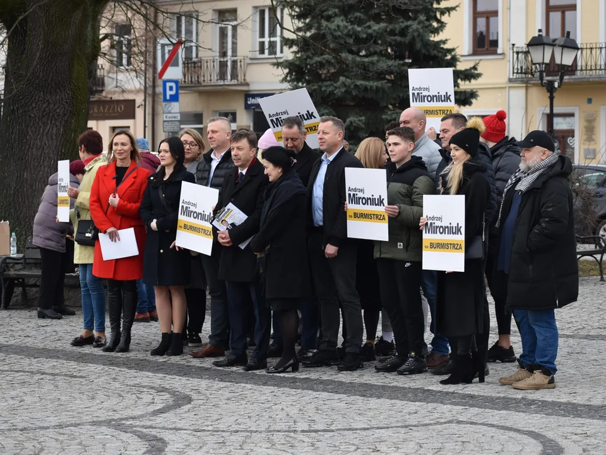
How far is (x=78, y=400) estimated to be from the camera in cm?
778

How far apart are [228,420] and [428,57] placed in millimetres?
20489

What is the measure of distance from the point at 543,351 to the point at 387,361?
143cm

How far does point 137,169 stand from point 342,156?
6.96 ft

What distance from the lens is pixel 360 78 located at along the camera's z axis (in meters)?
26.3

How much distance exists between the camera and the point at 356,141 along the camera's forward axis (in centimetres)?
2648

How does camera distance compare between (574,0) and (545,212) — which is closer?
(545,212)

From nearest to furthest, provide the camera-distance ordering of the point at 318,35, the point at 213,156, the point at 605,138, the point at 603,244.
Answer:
the point at 213,156 → the point at 603,244 → the point at 318,35 → the point at 605,138

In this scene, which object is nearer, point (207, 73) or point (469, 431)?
point (469, 431)

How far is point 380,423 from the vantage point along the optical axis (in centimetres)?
693

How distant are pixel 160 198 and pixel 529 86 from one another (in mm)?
28719

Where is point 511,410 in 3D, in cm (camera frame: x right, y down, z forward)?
(136, 119, 731)

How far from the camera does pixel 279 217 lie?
8.94 m

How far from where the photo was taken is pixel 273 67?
40688 mm

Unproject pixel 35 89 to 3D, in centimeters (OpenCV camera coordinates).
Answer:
(-347, -179, 1457)

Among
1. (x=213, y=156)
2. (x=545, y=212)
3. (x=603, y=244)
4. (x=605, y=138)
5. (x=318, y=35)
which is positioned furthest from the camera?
(x=605, y=138)

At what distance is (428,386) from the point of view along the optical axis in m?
8.30

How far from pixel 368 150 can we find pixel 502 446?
3779 millimetres

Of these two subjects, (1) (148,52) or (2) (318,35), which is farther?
(1) (148,52)

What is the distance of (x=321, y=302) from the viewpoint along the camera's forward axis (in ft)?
30.7

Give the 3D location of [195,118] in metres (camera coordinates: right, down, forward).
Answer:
(-4.18, -4.23, 43.66)

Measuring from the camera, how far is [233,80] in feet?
138

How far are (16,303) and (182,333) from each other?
14.0 feet
